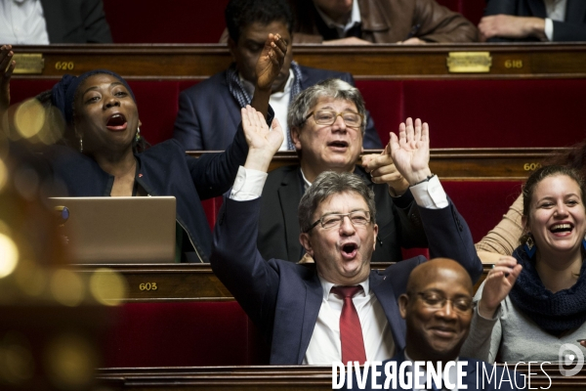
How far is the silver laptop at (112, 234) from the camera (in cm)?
1202.7
